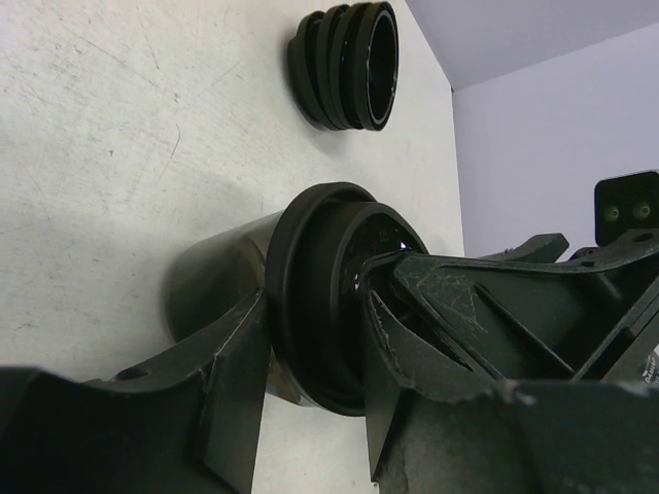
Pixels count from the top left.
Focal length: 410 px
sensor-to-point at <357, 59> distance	272mm
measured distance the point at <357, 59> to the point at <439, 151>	399mm
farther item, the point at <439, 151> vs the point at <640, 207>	the point at <439, 151>
